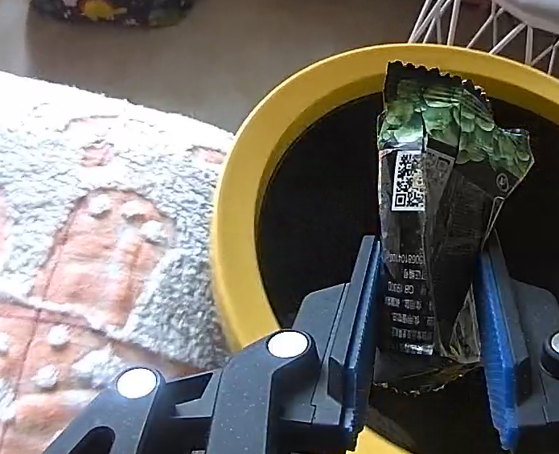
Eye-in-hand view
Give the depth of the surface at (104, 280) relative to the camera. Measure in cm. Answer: 21.1 cm
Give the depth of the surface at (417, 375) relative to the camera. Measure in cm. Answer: 11.3 cm
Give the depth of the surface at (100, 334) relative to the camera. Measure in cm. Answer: 19.7 cm
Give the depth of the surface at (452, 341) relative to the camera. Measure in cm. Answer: 10.6 cm
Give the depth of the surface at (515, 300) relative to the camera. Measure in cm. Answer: 9.1 cm
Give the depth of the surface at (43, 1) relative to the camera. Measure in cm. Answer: 102.1 cm
